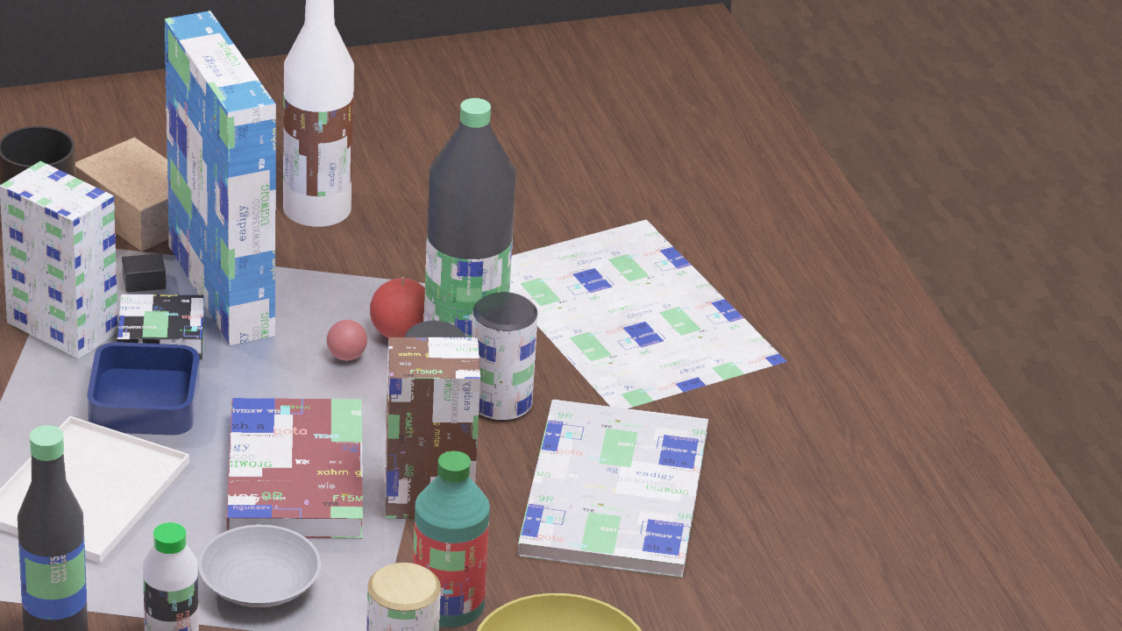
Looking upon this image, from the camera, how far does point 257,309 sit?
3.430 metres

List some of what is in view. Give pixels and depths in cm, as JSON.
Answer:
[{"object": "can", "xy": [505, 354], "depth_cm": 330.7}]

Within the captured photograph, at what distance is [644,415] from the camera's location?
3354mm

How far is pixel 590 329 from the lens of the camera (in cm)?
350.1

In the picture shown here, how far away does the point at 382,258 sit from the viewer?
3591 millimetres

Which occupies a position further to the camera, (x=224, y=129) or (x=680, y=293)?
(x=680, y=293)

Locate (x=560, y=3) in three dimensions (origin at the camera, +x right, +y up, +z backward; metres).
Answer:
(-0.001, 0.383, -4.013)

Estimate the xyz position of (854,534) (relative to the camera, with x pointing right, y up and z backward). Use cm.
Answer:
(29.1, -21.7, -324.2)

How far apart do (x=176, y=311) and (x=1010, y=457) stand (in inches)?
34.74

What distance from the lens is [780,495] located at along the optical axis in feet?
10.780

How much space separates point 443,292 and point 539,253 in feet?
0.919

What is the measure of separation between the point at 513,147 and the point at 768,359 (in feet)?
1.585

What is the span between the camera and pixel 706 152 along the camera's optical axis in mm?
3803

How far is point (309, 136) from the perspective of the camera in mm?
3566

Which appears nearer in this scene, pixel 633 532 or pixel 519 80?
pixel 633 532

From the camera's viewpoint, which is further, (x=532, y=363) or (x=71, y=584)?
(x=532, y=363)

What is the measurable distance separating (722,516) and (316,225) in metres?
0.650

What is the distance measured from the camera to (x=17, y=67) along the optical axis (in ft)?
12.550
